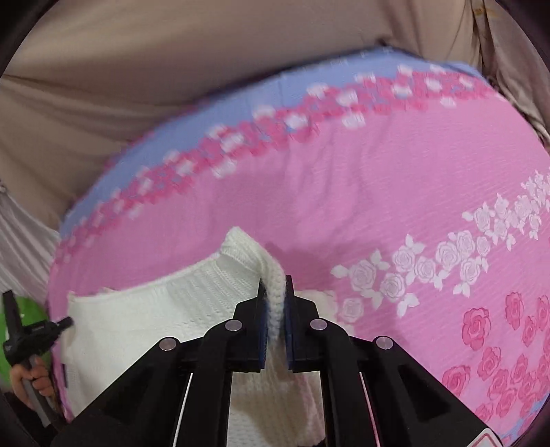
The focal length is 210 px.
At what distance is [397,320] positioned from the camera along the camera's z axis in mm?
129

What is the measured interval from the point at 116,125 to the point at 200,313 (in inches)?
23.17

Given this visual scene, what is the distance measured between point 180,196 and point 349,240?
228 millimetres

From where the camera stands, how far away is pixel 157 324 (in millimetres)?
181

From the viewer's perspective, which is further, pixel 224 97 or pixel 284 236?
pixel 224 97

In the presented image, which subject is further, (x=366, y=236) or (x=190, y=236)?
(x=190, y=236)

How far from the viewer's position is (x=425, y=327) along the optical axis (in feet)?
0.38

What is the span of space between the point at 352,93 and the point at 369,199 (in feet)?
0.61

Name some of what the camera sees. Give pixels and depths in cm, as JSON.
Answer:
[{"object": "sweater", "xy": [165, 309], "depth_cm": 18.2}, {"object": "sheet", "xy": [378, 189], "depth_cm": 18.1}]

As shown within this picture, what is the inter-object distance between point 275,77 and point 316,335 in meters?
0.43

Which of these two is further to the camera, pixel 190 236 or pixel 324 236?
pixel 190 236

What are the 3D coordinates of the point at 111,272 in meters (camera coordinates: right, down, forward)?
(-0.266, 0.074, 0.272)

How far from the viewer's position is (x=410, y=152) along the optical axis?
0.605 ft

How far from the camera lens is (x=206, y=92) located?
40.7 centimetres

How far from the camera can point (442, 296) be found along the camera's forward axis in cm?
12.1

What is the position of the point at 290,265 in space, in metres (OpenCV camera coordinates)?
(0.015, 0.032, 0.180)

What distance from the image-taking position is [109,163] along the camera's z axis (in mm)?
525

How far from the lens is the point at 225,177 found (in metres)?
0.26
